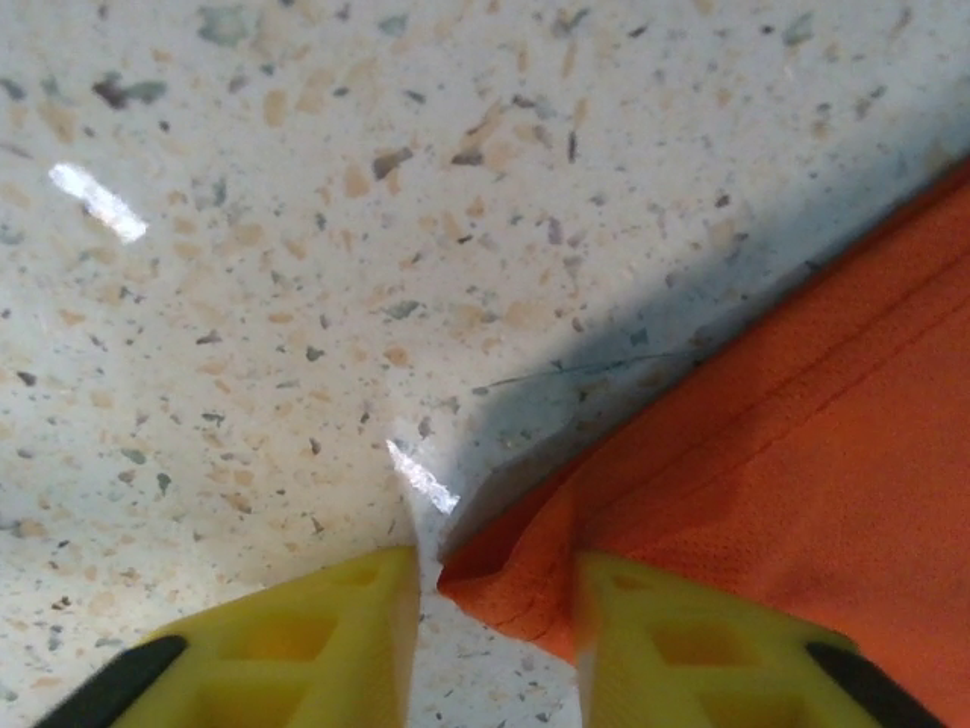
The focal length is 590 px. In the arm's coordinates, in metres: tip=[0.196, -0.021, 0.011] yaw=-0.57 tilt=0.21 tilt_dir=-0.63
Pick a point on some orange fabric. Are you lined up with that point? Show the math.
Orange fabric: at (796, 478)
Spot straight below the gripper: (492, 580)
Gap right in the picture ≈ 0.049 m
Gap up in the picture ≈ 0.013 m
Picture right, in the arm's axes = (cos(yaw), sin(yaw)) = (cos(-0.57), sin(-0.57)) = (0.842, -0.540)
Picture up, in the arm's axes = (-sin(yaw), cos(yaw)) = (0.540, 0.842)
Move = gap right × picture right + gap up × picture up = 0.049 × (0.842, -0.540) + 0.013 × (0.540, 0.842) = (0.048, -0.016) m
New position = tip + move = (0.196, -0.021) + (0.048, -0.016) = (0.244, -0.037) m
Length of the move = √(0.048² + (-0.016)²) = 0.051 m
Lined up (within 0.02 m)? 0.051 ≥ 0.02, so no
